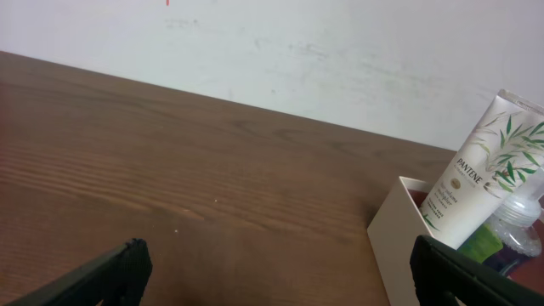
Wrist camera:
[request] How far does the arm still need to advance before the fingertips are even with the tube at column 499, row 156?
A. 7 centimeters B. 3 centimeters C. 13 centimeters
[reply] C. 13 centimeters
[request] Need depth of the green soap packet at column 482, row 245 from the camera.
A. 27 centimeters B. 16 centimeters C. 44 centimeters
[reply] A. 27 centimeters
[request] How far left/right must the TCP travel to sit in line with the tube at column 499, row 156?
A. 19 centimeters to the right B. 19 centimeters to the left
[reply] A. 19 centimeters to the right
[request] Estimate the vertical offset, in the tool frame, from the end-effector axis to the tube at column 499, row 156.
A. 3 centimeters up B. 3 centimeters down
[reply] B. 3 centimeters down
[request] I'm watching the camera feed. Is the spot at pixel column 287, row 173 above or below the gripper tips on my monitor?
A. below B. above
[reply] B. above
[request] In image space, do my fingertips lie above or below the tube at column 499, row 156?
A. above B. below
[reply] B. below
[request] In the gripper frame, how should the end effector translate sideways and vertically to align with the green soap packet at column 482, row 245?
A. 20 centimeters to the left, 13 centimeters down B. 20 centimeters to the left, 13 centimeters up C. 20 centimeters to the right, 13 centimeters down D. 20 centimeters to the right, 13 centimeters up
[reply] C. 20 centimeters to the right, 13 centimeters down
